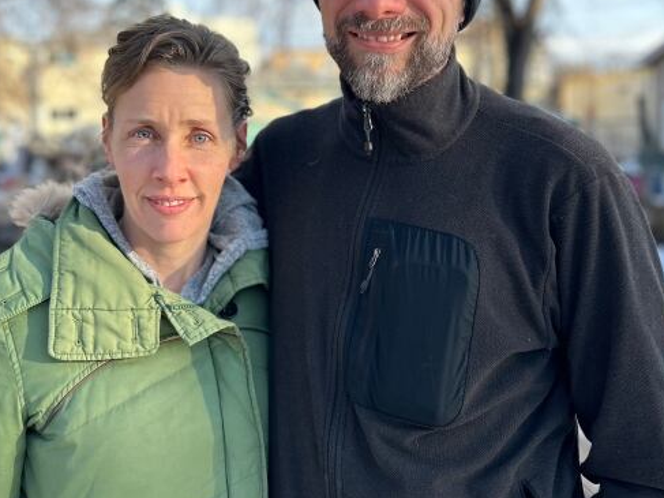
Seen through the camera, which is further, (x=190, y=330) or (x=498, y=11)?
(x=498, y=11)

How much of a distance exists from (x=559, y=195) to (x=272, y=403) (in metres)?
0.74

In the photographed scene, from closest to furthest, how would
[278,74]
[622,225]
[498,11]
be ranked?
1. [622,225]
2. [498,11]
3. [278,74]

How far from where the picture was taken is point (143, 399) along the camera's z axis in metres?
1.72

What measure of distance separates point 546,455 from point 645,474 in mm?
185

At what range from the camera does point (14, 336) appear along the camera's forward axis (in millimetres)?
1641

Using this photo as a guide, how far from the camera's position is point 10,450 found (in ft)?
5.38

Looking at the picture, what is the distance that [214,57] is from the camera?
1.81 meters

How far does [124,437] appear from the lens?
1682 millimetres

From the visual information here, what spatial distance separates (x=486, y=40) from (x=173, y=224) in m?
15.6

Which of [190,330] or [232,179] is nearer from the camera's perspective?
[190,330]

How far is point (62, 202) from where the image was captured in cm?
193

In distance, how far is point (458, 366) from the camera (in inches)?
65.3

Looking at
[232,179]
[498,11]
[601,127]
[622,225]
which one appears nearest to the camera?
[622,225]

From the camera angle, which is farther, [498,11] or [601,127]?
[601,127]

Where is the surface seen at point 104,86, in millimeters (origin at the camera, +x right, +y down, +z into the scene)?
(-494, -351, 1831)

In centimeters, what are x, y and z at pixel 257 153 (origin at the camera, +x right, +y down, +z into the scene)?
(-19, -24, 218)

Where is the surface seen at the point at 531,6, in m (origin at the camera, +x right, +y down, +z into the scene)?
(3.00, -3.65, 12.87)

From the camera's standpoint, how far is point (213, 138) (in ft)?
6.04

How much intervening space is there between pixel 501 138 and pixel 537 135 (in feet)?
0.24

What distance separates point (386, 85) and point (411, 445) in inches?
27.9

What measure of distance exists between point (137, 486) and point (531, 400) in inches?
31.1

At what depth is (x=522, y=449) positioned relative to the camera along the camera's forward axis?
1717 millimetres
